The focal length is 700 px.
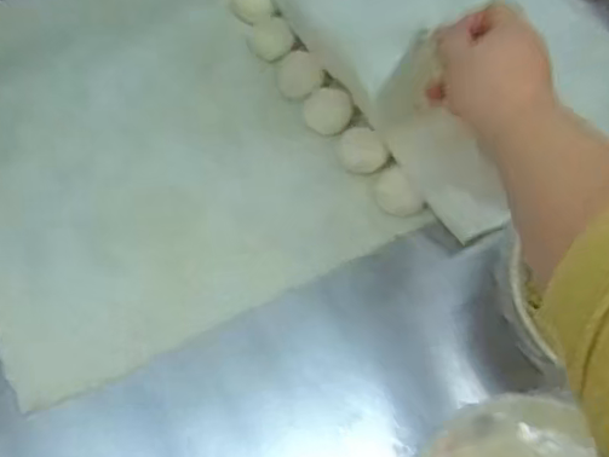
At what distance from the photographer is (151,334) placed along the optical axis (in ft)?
1.825

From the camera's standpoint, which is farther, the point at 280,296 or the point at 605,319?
the point at 280,296

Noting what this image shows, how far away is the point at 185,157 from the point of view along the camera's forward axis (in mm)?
635

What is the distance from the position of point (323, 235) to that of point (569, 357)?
0.994 feet

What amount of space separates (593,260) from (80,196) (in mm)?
437

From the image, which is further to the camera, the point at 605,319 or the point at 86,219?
the point at 86,219

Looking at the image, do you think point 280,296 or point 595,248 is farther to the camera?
point 280,296

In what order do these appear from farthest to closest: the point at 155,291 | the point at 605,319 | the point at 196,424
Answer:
1. the point at 155,291
2. the point at 196,424
3. the point at 605,319

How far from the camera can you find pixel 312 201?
610 millimetres

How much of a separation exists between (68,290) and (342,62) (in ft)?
1.035

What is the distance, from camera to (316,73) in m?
0.660

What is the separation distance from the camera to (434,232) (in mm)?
597

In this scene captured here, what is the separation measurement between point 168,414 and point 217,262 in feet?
0.437

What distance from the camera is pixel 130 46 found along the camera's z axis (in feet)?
2.243

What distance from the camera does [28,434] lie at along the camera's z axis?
51.3 cm

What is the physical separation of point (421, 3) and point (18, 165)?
1.274 ft

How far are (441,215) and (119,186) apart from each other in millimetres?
279

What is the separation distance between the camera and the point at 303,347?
0.551 meters

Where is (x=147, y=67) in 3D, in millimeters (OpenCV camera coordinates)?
(-150, -151, 674)

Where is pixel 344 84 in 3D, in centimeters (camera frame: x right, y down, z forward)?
(3.4, -12.8, 65.4)

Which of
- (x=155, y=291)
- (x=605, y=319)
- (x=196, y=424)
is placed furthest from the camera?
(x=155, y=291)

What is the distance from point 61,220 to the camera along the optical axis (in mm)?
594

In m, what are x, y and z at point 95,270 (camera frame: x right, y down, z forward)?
(-0.176, 0.036, 0.577)
